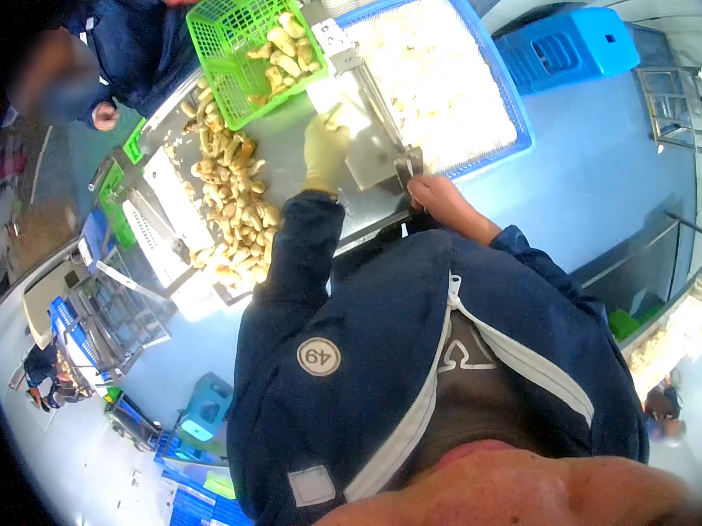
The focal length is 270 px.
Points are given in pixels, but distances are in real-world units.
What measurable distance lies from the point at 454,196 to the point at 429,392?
1.082 ft

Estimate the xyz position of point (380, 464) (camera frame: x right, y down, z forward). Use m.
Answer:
(0.012, 0.109, 0.116)

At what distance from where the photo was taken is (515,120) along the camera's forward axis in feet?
2.01

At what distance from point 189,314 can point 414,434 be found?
1205 millimetres

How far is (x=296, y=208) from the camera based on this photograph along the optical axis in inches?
15.22

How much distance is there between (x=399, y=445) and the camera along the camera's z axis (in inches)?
4.76

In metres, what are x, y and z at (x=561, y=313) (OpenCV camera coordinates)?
(0.187, 0.047, 0.185)

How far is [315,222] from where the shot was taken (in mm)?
385

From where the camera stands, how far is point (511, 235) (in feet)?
1.12

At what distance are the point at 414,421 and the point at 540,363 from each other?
80 mm

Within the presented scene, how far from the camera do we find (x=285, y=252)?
37.0 cm

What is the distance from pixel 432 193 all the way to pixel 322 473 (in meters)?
0.39

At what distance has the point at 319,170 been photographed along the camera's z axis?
1.338 feet

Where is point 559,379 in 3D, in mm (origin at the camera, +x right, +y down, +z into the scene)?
(116, 68, 109)

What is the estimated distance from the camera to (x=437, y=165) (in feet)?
2.33

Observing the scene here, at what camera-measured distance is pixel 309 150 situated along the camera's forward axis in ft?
1.40
